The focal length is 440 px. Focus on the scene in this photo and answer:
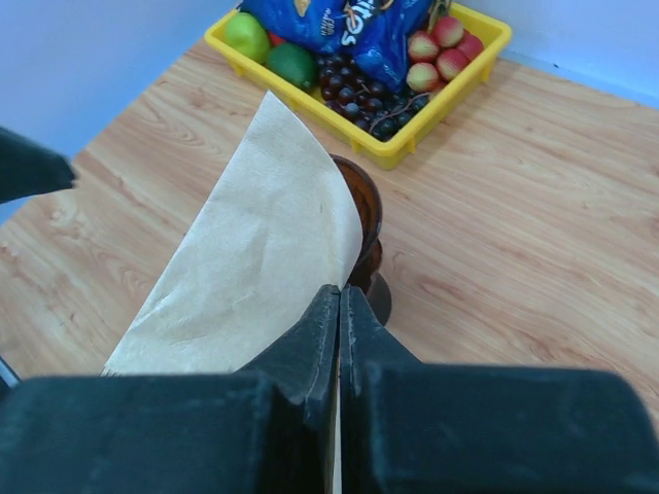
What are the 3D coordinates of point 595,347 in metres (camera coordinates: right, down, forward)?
(0.259, 0.098, 0.421)

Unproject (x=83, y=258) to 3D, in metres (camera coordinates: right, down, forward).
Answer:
(-0.326, 0.016, 0.590)

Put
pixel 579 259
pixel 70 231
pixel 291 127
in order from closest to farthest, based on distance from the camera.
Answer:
1. pixel 291 127
2. pixel 579 259
3. pixel 70 231

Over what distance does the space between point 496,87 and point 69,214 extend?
0.619 meters

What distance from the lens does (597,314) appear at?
0.434m

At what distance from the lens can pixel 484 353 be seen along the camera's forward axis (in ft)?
1.441

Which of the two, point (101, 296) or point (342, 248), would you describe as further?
point (101, 296)

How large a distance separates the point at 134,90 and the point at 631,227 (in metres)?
0.759

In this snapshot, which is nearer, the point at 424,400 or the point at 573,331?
the point at 424,400

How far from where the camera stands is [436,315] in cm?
46.6

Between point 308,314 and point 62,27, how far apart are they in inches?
28.18

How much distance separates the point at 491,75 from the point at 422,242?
0.893 ft

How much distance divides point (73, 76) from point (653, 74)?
31.32 inches

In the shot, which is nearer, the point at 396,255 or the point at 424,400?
the point at 424,400

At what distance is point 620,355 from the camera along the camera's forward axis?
0.413 meters

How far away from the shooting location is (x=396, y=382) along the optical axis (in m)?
0.034

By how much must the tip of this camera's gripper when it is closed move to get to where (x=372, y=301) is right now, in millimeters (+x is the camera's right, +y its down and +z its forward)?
(46, 37, 295)

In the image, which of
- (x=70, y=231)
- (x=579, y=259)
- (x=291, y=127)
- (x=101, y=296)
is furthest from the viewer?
(x=70, y=231)

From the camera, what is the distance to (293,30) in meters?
0.593

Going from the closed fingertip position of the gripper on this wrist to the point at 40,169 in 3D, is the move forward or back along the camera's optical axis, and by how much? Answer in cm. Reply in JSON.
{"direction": "forward", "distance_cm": 5.6}

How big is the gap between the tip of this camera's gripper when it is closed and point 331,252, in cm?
1.6

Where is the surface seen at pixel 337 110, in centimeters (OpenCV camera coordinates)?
(1.0, -17.4, 56.3)

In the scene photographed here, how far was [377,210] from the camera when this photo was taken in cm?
29.9

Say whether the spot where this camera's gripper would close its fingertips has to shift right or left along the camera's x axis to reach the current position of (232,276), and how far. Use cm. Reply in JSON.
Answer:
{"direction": "left", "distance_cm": 3.2}

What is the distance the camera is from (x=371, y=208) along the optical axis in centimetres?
30.9

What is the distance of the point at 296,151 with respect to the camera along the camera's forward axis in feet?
0.480

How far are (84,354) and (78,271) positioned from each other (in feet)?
0.388
